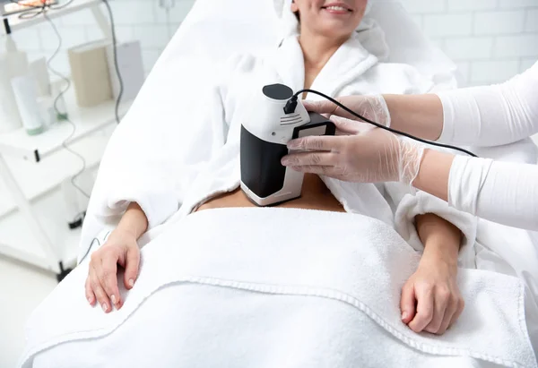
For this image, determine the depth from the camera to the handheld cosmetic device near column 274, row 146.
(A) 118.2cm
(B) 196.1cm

A

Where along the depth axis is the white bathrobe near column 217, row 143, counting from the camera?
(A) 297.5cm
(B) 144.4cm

B

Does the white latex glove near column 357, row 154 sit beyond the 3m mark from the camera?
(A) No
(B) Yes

A

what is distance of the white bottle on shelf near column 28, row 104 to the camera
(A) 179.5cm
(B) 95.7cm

A

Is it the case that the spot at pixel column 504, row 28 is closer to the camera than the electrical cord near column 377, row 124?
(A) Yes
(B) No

B

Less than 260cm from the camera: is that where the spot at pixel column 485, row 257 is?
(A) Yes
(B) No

A

